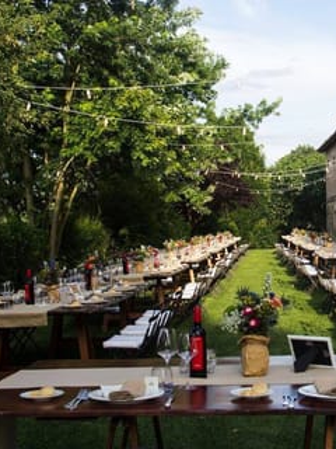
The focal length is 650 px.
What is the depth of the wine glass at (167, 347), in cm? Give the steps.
Endpoints: (162, 328), (169, 365)
True size: about 20.5 cm
Size in pixels = sqrt((169 - 162)^2 + (365 - 328)^2) = 38 px
Depth = focal length * true size / size in pixels = 650 * 20.5 / 38 = 350.7 cm
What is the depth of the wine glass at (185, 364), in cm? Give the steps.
Endpoints: (183, 334), (188, 388)
True size: about 29.4 cm
Size in pixels = sqrt((188 - 183)^2 + (388 - 334)^2) = 54 px
Depth = focal length * true size / size in pixels = 650 * 29.4 / 54 = 353.9 cm
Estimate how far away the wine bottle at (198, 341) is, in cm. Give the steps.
Endpoints: (197, 303), (198, 377)
True size: about 39.7 cm
Size in pixels = sqrt((198 - 197)^2 + (377 - 303)^2) = 74 px
Depth = focal length * true size / size in pixels = 650 * 39.7 / 74 = 348.7 cm
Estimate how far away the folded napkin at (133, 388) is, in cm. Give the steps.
Endpoints: (101, 388), (158, 378)
True size: about 28.0 cm
Size in pixels = sqrt((158 - 101)^2 + (388 - 378)^2) = 58 px
Depth = focal length * true size / size in pixels = 650 * 28.0 / 58 = 313.8 cm
